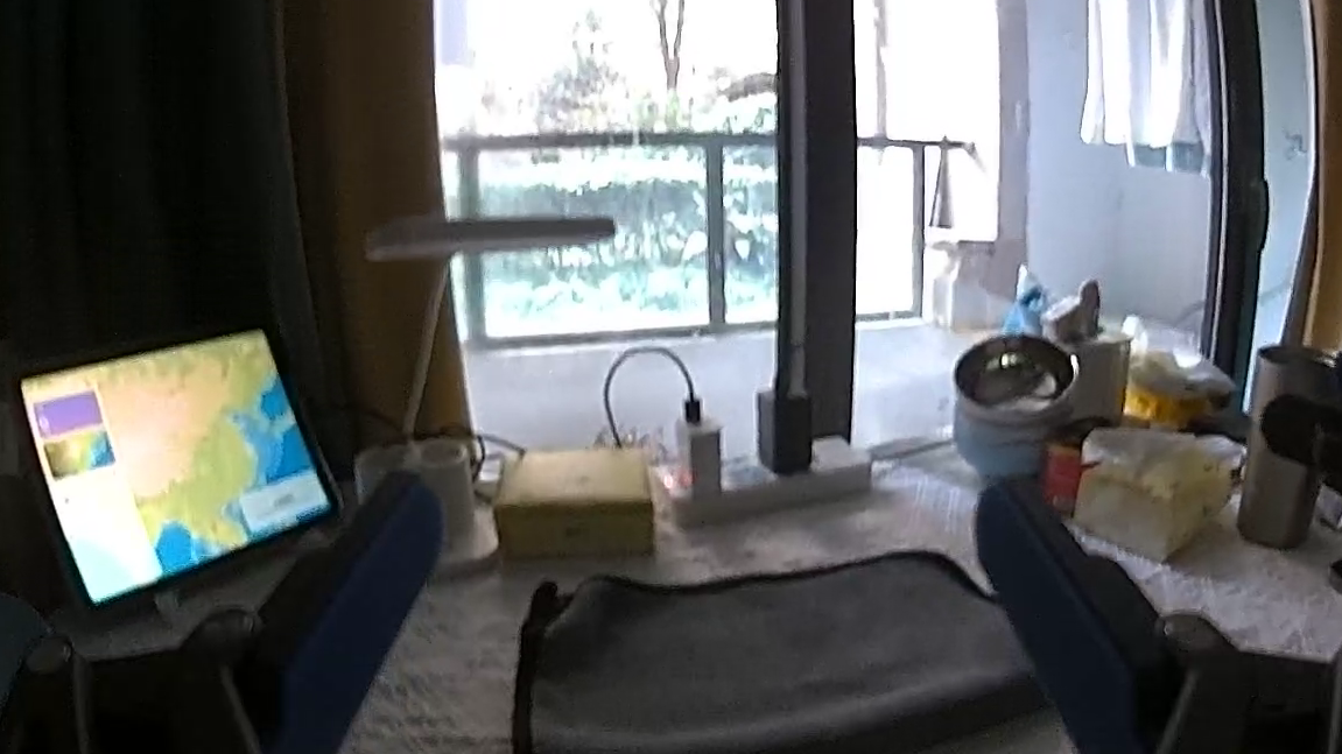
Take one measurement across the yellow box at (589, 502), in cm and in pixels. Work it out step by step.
Actual size ≈ 12.0 cm
Edges: (493, 506), (654, 500)
Size in the image = √((654 − 493)² + (506 − 500)²) = 161 px
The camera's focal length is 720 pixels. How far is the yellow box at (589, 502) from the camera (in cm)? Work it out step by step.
Distance = focal length × actual size / size in the image = 720 × 12.0 / 161 = 53.7 cm
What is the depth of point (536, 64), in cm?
69.7
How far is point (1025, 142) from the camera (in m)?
0.912
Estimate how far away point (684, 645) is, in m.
0.391
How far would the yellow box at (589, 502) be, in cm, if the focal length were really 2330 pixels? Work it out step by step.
Distance = focal length × actual size / size in the image = 2330 × 12.0 / 161 = 173.7 cm
